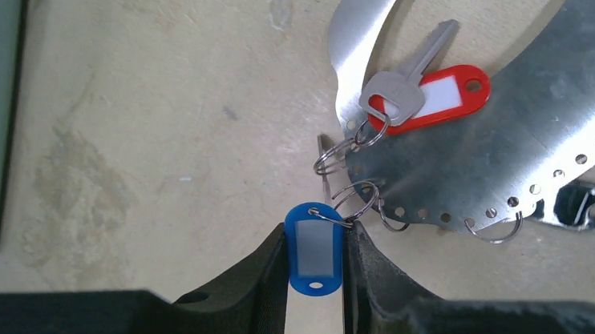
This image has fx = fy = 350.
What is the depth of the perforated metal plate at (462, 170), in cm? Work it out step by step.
Real size ≈ 5.0 cm
Opposite edges: (506, 67), (584, 171)
Apparent size = √((584 - 506)² + (171 - 67)²) = 130 px
Distance = focal length · real size / apparent size = 350 · 5.0 / 130 = 13.5 cm
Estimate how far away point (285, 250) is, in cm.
11.6
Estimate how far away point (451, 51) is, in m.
0.147
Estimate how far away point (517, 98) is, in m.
0.138
